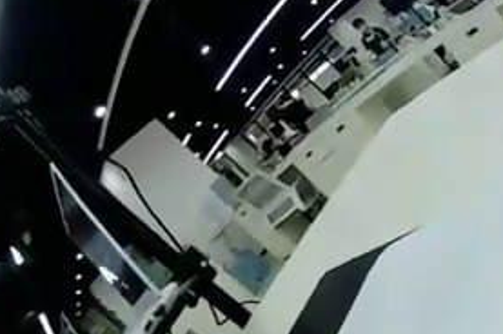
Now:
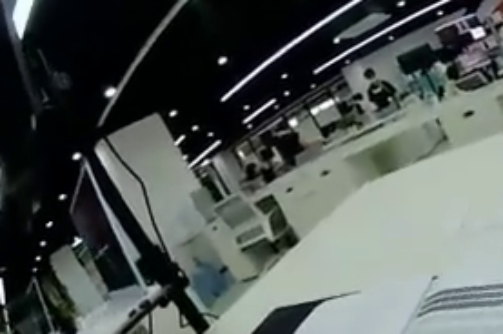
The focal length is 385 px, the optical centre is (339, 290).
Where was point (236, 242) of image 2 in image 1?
[269, 221]
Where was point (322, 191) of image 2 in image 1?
[341, 146]
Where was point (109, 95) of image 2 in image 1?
[101, 114]
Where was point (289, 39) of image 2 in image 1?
[266, 11]
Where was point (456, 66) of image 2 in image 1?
out of view
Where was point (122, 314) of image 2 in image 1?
[139, 328]
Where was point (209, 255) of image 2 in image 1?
[246, 241]
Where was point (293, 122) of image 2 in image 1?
[294, 93]
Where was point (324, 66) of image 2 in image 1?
[309, 30]
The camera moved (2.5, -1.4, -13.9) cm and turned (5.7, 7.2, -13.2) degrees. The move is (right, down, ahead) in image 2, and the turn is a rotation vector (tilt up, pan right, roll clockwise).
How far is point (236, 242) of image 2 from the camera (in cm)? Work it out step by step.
Match in image 1: (269, 221)
Lens distortion: small
Corrected for the turn = (269, 221) rotated by (-5.7, -7.2, 13.2) degrees = (233, 238)
Disparity in y = 238 - 242 = -4 px, too small to triangulate
Depth: about 351.9 cm
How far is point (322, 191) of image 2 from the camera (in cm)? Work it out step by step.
Match in image 1: (341, 146)
Lens distortion: too large to triangulate
Depth: about 278.5 cm
